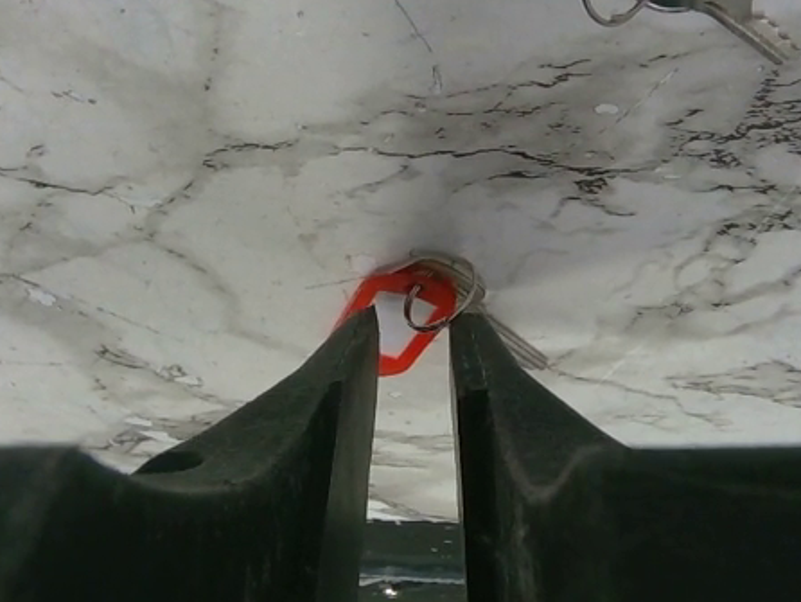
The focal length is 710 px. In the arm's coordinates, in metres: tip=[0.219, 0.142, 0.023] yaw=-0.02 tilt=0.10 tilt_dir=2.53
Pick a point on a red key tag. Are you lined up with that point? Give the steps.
Red key tag: at (401, 283)
Spot straight below the gripper: (418, 292)
Offset right in the image ~ -0.004 m
Offset up in the image ~ 0.002 m
Image right, in the arm's axes = (cos(yaw), sin(yaw)) = (cos(-0.02), sin(-0.02)) = (1.000, -0.020)
Image up, in the arm's axes = (-sin(yaw), cos(yaw)) = (0.020, 1.000)
Move = offset right * image right + offset up * image up = -0.004 * (1.000, -0.020) + 0.002 * (0.020, 1.000) = (-0.004, 0.002) m
New position = tip + move = (0.219, 0.142) + (-0.004, 0.002) = (0.215, 0.144) m
Distance to move = sqrt((-0.004)**2 + 0.002**2) = 0.004 m
Lined up (within 0.02 m)? 0.004 < 0.02, so yes
